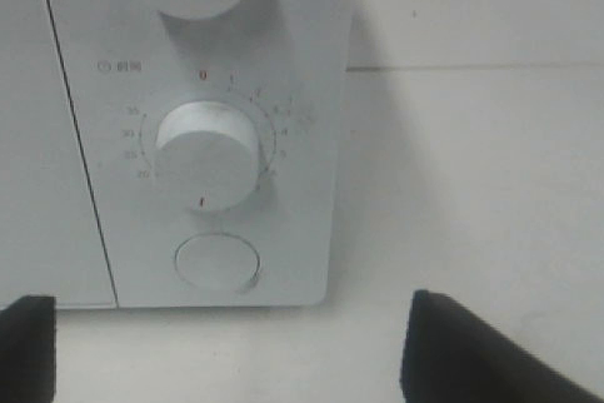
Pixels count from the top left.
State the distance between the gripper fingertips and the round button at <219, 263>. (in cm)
Looks like 13.9 cm.

